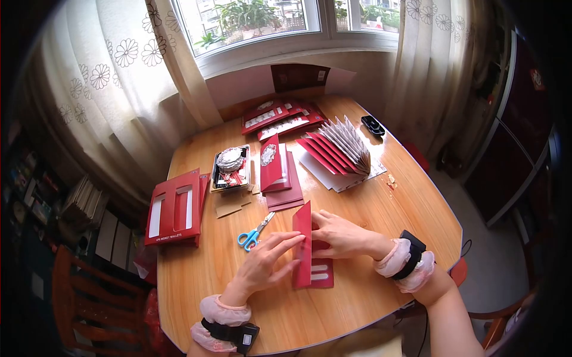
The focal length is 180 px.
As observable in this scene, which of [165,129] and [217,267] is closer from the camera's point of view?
[217,267]

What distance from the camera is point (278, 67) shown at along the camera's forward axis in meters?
0.638

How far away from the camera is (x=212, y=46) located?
81.9cm

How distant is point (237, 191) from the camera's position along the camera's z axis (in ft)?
1.699

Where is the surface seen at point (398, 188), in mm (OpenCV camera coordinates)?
(322, 28, 435)

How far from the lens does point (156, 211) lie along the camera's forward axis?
451 mm

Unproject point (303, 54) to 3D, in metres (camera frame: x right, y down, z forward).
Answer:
(0.088, -0.522, 0.642)

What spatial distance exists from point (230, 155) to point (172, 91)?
390 millimetres

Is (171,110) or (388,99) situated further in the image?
(388,99)

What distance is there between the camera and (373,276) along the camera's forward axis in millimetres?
304

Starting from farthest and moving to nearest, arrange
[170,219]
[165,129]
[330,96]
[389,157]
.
[330,96] → [165,129] → [389,157] → [170,219]

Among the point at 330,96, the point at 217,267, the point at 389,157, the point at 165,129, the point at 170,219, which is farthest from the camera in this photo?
the point at 330,96

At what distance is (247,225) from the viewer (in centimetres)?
44.2

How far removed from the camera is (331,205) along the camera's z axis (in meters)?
0.443

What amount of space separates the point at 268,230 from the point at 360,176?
28.9 cm

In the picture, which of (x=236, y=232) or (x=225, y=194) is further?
(x=225, y=194)

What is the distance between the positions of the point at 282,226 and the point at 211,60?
0.778 metres

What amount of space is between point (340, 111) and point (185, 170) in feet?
2.158

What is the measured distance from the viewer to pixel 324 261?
35.3cm

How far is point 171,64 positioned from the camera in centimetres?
45.5

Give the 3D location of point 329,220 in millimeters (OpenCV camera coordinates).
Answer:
(96, 87, 360)

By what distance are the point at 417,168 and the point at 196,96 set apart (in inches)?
32.29

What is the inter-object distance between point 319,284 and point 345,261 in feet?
0.232
